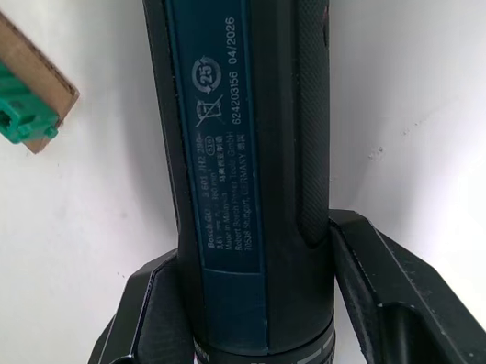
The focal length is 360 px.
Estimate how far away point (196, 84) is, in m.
0.064
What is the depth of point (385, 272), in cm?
6.5
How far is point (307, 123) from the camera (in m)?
0.067
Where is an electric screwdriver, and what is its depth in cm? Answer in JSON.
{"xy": [241, 64], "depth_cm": 6.1}
